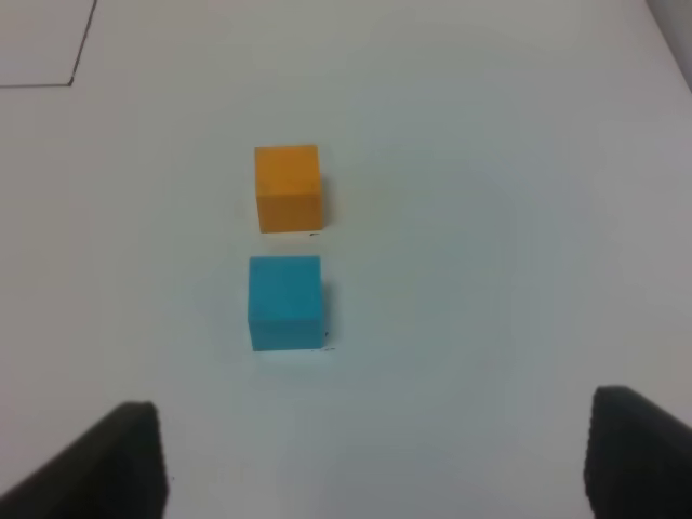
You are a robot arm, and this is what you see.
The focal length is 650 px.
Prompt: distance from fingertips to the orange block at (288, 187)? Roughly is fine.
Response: Approximately 30 centimeters

